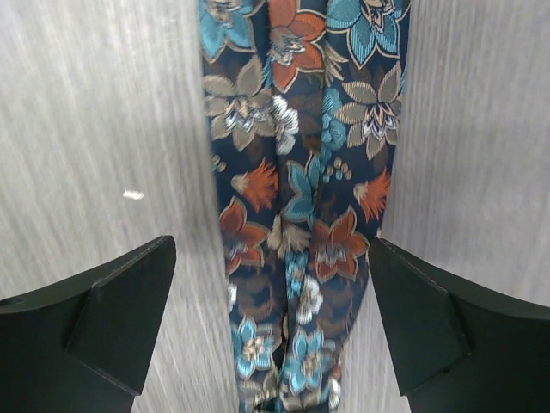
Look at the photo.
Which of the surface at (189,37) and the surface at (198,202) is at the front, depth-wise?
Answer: The surface at (189,37).
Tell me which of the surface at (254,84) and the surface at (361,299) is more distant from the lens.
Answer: The surface at (361,299).
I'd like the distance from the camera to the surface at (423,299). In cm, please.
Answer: Approximately 9.6 centimetres.
